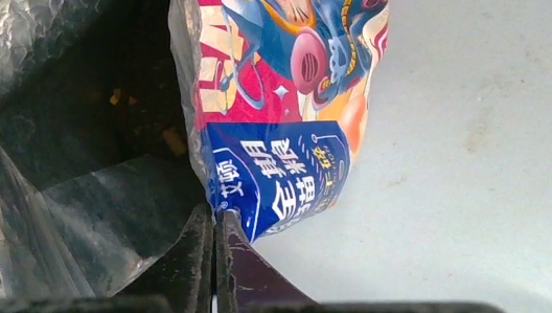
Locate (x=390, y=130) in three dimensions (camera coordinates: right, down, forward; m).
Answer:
(0.092, -0.021, 0.382)

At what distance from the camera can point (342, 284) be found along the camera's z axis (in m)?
0.411

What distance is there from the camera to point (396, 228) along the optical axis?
0.387 metres

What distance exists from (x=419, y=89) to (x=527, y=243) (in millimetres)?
137

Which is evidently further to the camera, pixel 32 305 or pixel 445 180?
pixel 445 180

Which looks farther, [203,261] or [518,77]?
[518,77]

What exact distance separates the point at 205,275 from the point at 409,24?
330 millimetres

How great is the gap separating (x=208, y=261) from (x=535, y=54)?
321mm

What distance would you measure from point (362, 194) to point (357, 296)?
0.092 meters

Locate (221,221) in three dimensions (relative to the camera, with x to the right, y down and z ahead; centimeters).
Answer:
(-1.6, 1.9, 12.8)

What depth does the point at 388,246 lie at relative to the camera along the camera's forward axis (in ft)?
1.282

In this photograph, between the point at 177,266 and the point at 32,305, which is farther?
the point at 177,266

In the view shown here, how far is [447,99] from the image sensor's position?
14.28 inches

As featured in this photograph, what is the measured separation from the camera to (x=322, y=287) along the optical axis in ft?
1.372

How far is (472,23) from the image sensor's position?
351 millimetres

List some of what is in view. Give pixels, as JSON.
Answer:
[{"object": "kibble", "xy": [175, 140]}]

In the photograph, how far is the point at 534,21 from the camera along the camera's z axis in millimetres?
336

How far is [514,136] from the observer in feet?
1.137
